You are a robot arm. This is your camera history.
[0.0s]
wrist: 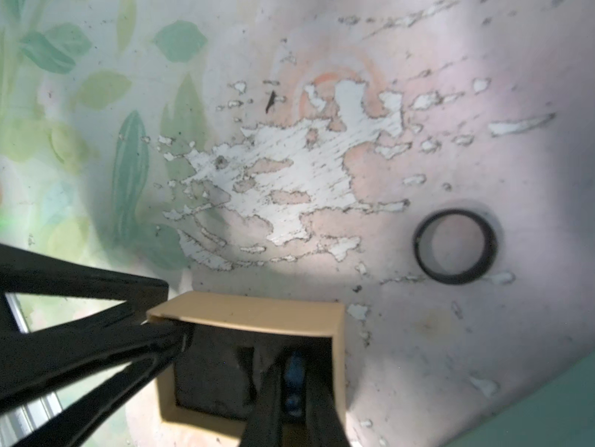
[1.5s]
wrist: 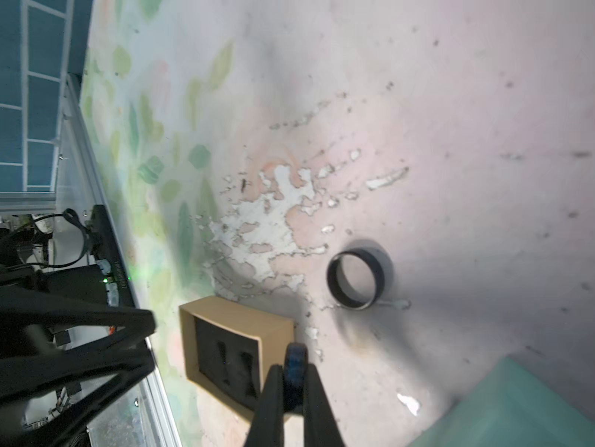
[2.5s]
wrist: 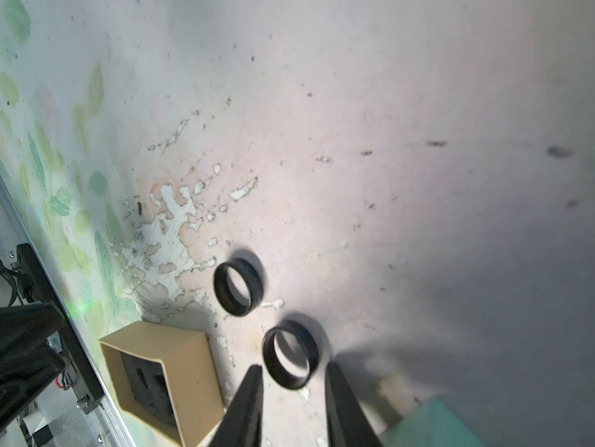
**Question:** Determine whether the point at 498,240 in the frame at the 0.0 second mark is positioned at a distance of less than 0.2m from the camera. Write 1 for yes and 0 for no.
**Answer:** 1

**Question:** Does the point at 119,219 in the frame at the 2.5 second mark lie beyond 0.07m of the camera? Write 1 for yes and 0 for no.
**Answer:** 1

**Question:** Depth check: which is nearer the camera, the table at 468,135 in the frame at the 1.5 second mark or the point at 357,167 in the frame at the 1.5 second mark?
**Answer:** The table at 468,135 in the frame at the 1.5 second mark

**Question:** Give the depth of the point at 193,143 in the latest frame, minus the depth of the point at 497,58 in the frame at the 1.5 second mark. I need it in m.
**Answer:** 0.032m

